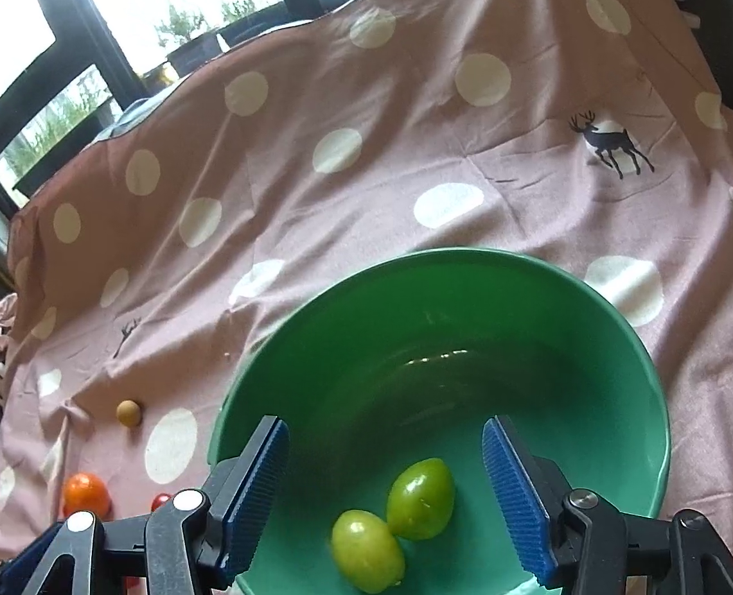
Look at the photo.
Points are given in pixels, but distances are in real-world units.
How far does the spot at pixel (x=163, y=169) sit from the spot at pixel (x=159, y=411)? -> 0.370 m.
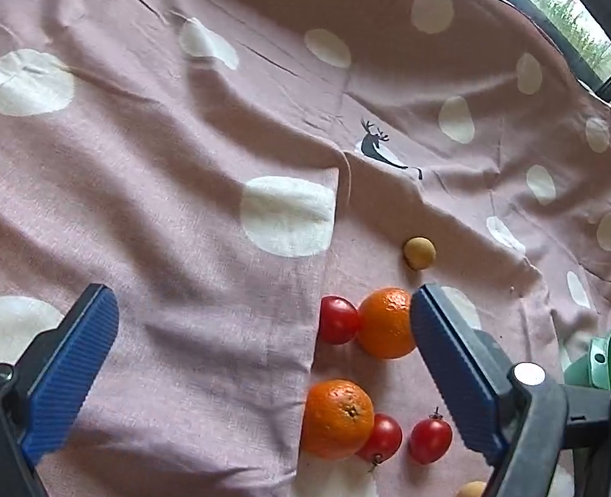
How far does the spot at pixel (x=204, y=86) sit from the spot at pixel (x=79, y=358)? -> 0.259 m.
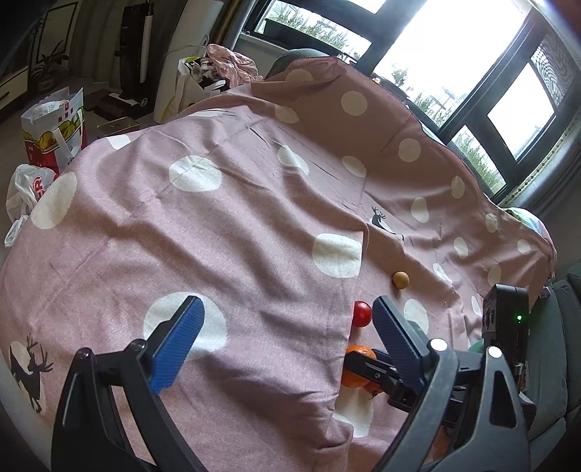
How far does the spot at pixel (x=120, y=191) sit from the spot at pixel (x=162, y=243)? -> 0.080 m.
